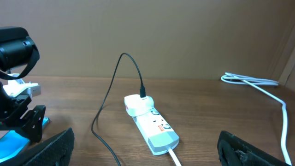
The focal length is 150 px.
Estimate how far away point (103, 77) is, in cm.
64.4
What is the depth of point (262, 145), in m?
0.325
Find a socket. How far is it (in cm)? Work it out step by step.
Pixel: (149, 122)
Opposite edges: (138, 129), (161, 115)
Span in pixels = √((161 − 138)² + (129 − 115)²) = 27 px
Actual span ≈ 6.5 cm
Depth = focal length × actual span / span in pixels = 150 × 6.5 / 27 = 36.1 cm
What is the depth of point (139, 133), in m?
0.353
